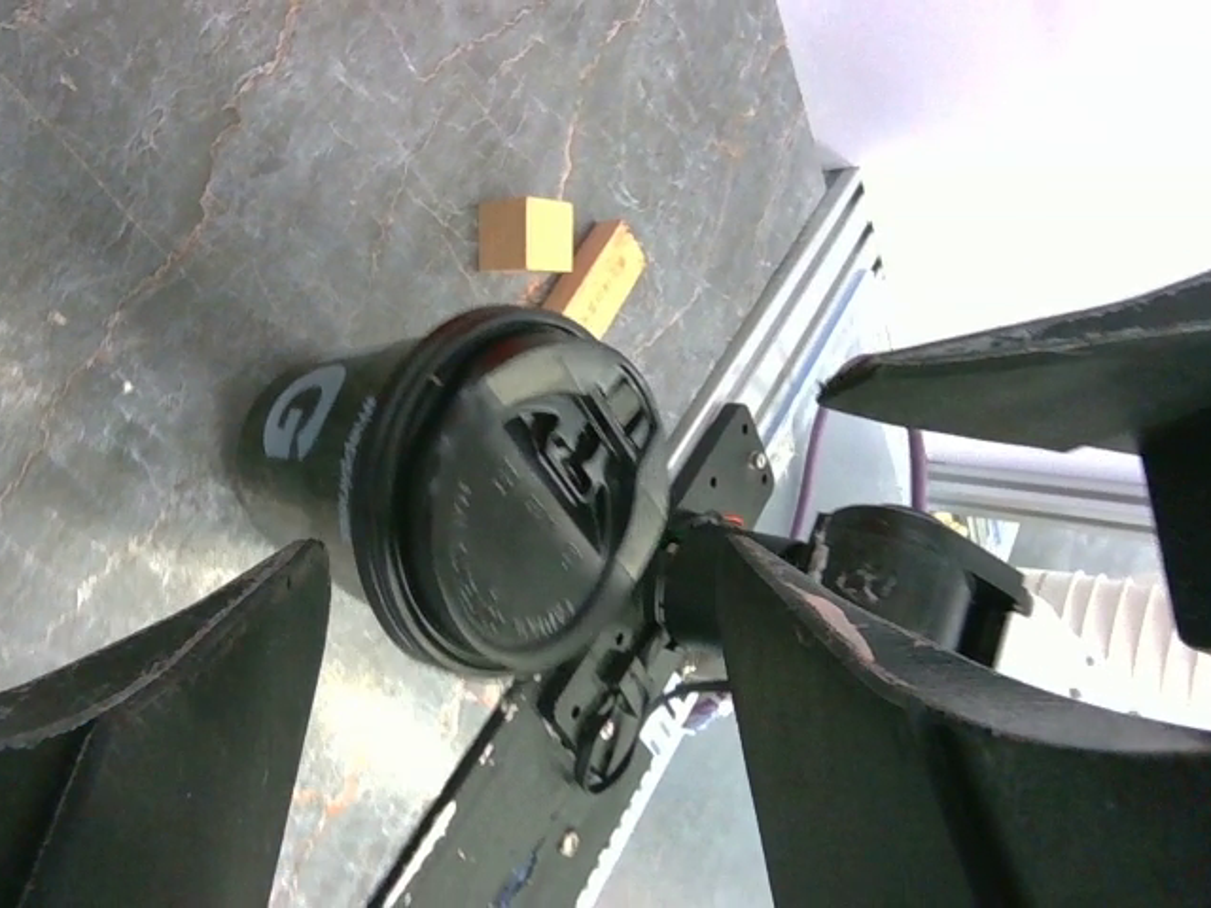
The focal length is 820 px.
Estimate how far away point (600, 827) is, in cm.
39.3
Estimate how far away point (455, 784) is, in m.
0.326
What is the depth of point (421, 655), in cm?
17.8
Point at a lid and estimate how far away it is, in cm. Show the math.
Position in the image: (536, 528)
Edge pixels: (462, 643), (617, 352)
Size in the image = √((617 - 462)² + (643 - 352)²) = 330 px
True size ≈ 7.8 cm
Depth = focal length × true size / size in the image = 820 × 7.8 / 330 = 19.4 cm
